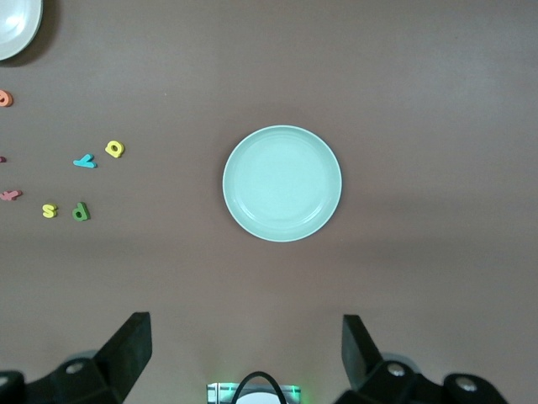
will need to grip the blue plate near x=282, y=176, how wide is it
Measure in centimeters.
19.8
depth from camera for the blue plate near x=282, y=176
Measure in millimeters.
560
